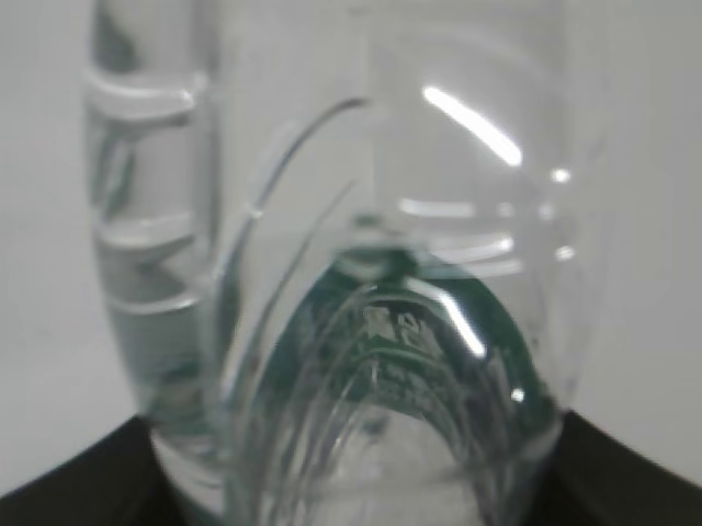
The spot at (116, 509) is at a depth of 6.1 centimeters.
The spot at (150, 453) is at a depth of 7.5 centimeters.
The spot at (46, 49) is at a depth of 27.4 centimeters.
The spot at (63, 210) is at a depth of 29.6 centimeters.
The spot at (78, 158) is at a depth of 30.3 centimeters.
The spot at (556, 466) is at a depth of 7.2 centimeters.
